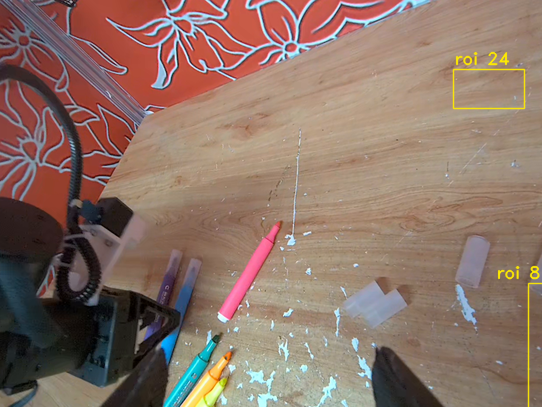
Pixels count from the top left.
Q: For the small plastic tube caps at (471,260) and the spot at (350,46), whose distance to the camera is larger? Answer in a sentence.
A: I think the spot at (350,46).
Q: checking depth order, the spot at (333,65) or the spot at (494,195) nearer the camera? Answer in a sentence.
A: Pretty sure it's the spot at (494,195).
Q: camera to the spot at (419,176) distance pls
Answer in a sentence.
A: The spot at (419,176) sits about 301 millimetres away.
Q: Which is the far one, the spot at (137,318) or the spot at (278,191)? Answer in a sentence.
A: The farther one is the spot at (278,191).
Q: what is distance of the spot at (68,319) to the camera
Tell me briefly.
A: Somewhere near 241 millimetres.
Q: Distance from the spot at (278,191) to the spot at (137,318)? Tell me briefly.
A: Best guess: 216 millimetres.
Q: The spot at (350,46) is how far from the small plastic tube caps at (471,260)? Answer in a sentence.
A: I get 375 millimetres.
